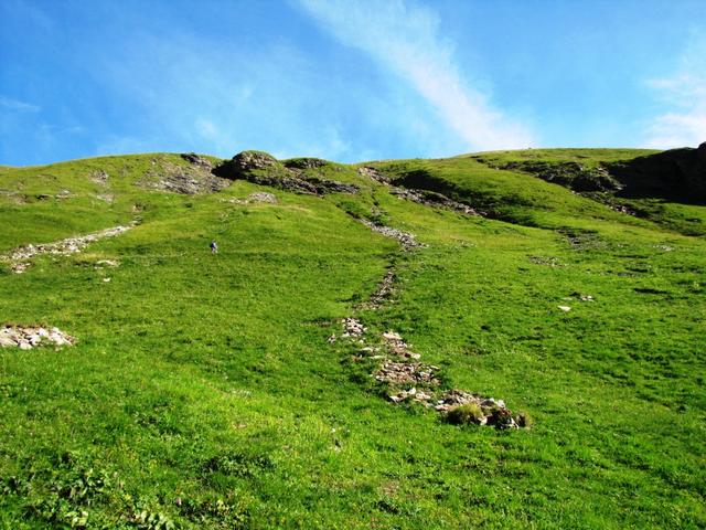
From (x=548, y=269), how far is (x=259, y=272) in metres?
33.0

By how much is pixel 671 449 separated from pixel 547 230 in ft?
218

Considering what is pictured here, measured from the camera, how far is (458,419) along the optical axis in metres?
21.1

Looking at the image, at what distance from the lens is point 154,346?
28.8 meters

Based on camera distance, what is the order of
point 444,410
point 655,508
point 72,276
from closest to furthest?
point 655,508, point 444,410, point 72,276

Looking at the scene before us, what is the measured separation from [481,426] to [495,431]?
0.66m

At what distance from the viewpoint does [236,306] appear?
39312 millimetres

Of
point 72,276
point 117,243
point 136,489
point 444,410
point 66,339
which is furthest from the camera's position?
point 117,243

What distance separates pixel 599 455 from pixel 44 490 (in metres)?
19.3

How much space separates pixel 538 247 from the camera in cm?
6450

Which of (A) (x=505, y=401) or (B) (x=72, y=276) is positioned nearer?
(A) (x=505, y=401)

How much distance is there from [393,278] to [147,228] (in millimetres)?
43045

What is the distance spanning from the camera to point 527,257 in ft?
191

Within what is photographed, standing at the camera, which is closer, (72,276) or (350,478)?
(350,478)

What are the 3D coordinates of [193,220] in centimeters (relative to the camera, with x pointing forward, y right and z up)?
(7600, -2719, 762)

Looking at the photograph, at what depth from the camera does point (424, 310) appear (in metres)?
38.4

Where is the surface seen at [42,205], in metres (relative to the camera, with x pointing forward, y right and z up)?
(75.62, -52.70, 10.02)

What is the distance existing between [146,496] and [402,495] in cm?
775

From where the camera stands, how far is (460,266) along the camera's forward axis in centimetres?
5231

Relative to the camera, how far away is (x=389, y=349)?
1192 inches

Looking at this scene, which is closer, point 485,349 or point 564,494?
point 564,494

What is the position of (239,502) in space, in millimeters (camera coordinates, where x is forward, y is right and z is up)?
(12633, -3206, -6740)

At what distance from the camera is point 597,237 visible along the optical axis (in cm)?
6869
